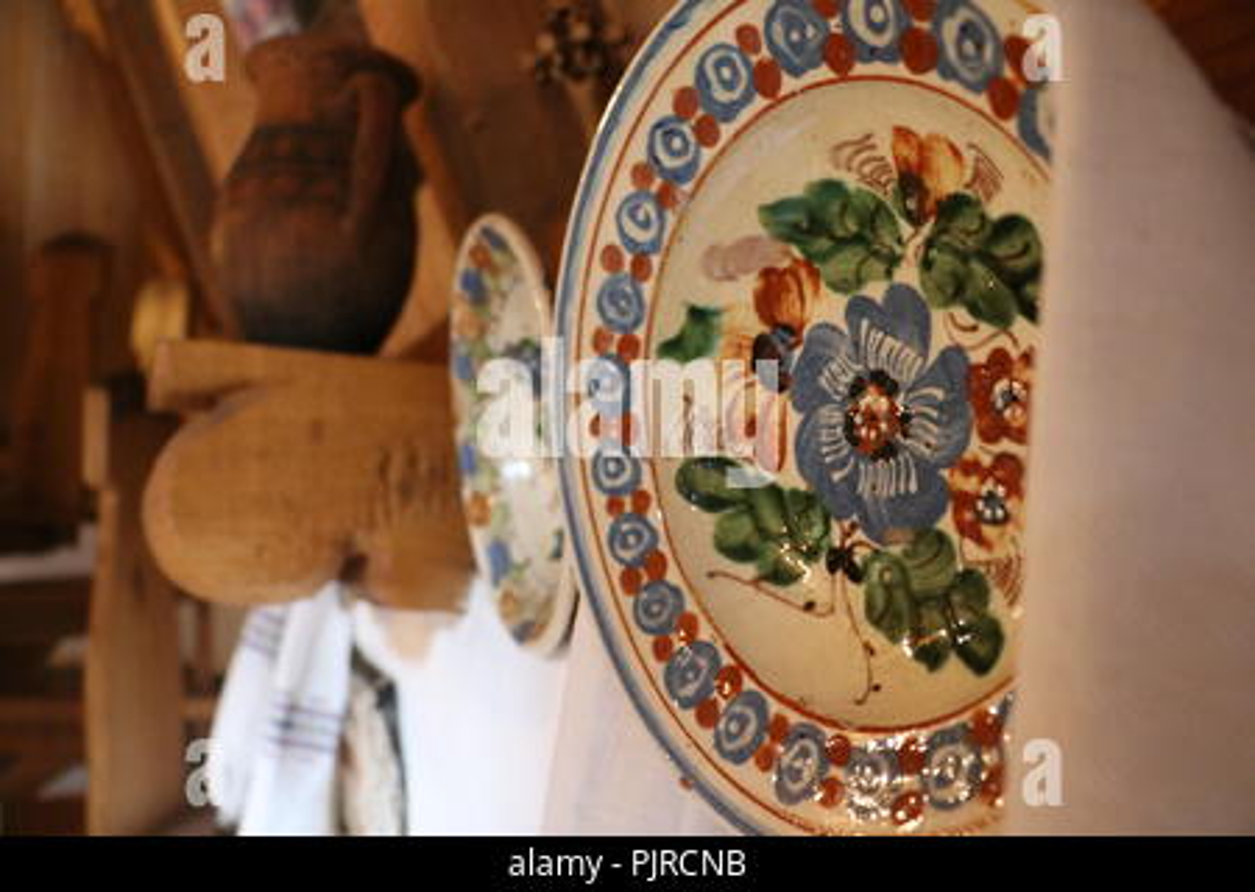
<question>I want to know how far the clay jug at column 322, row 196 is from the camera. (Unit: centimeters) No need to be exact. Tell me briefly.</question>
<answer>The depth is 128 cm.</answer>
<question>Work out how far the white hanging towel at column 283, row 720 is from the camera's viewpoint. (Unit: centimeters) No need to be exact. Tell me briefly.</question>
<answer>I'd say 155 cm.</answer>
<question>Is the distance from the camera to pixel column 1189, row 539 greater than the distance to the carved wooden bracket at column 305, row 478? (Y/N)</question>
<answer>N</answer>
